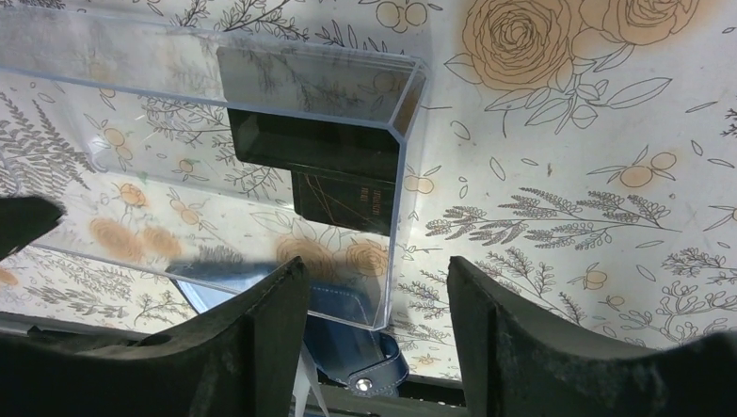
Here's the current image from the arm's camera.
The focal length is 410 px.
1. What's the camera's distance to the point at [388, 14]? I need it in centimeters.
15
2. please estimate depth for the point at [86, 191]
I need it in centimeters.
27
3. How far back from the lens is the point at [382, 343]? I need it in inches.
10
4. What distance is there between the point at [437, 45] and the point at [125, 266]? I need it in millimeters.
280
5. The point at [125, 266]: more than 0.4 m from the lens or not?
No.
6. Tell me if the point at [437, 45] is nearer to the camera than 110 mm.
No.
